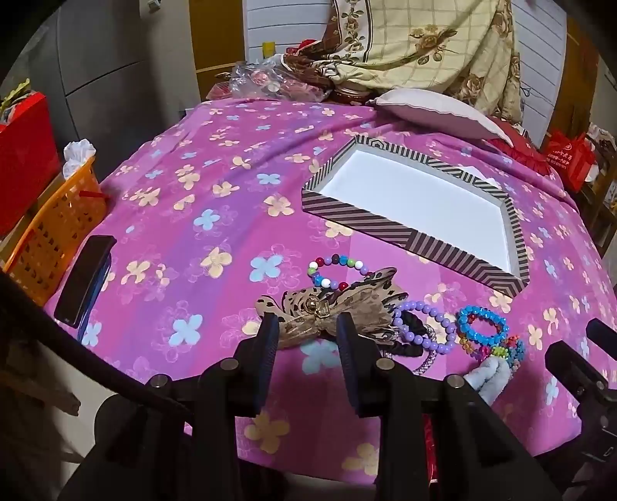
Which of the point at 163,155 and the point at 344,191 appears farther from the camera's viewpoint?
the point at 163,155

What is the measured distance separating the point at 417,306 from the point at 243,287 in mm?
188

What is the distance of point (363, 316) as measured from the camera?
0.170 m

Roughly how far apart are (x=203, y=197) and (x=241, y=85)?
25.85 inches

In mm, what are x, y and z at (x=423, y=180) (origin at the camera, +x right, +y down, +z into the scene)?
(211, -144, 382)

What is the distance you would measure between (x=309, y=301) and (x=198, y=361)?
0.125m

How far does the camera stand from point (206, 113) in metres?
0.584

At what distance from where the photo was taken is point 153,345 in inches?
7.87

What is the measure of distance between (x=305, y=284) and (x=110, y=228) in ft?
1.151

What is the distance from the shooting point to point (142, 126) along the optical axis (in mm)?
945

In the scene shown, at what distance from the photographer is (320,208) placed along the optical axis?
0.305 m

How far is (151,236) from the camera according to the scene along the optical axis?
0.293 meters

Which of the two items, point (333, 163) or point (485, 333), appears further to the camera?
point (333, 163)

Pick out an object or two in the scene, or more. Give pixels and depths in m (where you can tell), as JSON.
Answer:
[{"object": "purple bead bracelet", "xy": [424, 328]}, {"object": "striped shallow box", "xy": [409, 247], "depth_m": 0.275}, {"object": "leopard-print bow", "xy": [339, 305], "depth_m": 0.182}, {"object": "phone", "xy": [83, 278]}, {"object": "pillow", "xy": [436, 112], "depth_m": 0.454}, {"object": "multicolour bead bracelet", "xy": [336, 270]}]

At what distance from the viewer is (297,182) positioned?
1.208 feet

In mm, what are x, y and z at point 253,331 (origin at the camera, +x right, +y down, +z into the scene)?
(-54, 71, 218)

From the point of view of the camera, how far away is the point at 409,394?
5.9cm

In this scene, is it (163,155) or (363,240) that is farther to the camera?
(163,155)
